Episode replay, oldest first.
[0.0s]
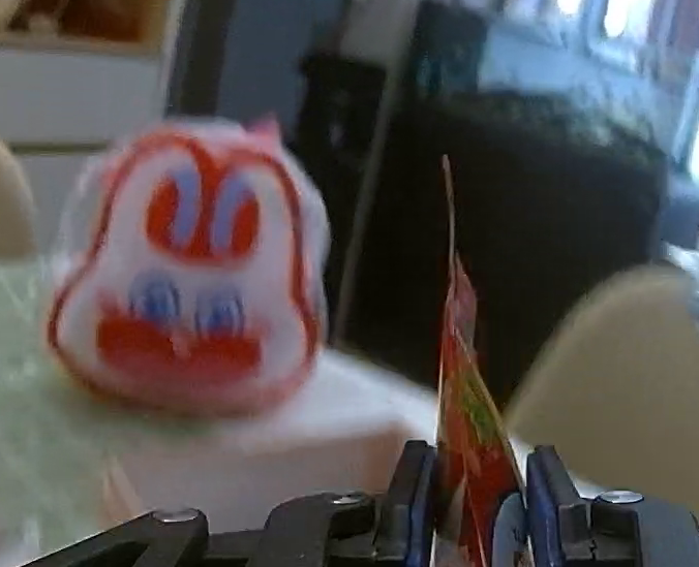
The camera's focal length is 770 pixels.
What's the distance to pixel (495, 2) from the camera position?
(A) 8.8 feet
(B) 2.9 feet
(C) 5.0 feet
A
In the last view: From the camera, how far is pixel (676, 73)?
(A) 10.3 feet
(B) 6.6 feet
B
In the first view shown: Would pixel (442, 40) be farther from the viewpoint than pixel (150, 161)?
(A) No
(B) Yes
B
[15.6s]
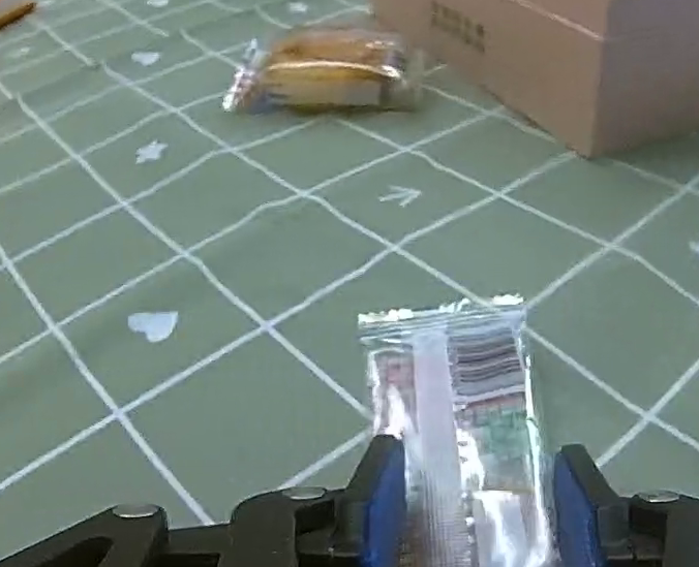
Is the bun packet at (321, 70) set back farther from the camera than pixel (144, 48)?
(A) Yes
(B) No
B
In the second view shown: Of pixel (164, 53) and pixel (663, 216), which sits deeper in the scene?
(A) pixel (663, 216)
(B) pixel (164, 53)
B
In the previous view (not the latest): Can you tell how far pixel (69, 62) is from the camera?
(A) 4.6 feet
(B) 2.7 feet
A
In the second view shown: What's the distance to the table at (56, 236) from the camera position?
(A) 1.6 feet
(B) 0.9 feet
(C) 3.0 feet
B
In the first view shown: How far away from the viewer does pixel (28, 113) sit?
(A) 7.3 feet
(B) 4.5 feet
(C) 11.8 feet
B
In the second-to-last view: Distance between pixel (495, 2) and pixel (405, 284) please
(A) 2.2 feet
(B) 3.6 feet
B
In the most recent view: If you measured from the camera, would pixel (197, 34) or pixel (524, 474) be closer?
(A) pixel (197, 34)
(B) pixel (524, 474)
B
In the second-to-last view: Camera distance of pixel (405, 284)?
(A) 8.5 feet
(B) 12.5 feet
A
